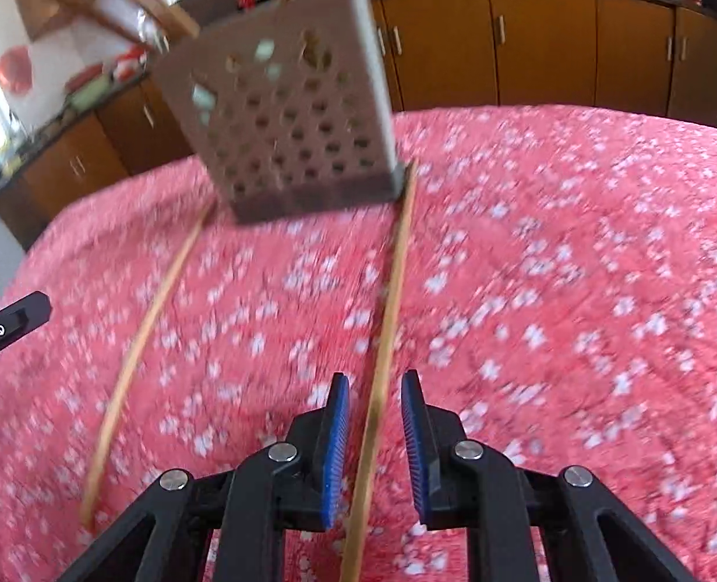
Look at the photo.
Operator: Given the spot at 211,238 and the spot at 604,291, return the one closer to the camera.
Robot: spot at 604,291
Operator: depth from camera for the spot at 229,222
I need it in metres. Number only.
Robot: 0.27
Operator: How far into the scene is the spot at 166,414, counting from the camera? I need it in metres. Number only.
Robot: 0.17
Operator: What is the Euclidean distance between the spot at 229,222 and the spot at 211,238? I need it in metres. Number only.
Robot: 0.02
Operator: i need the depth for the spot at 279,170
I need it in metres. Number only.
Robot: 0.23
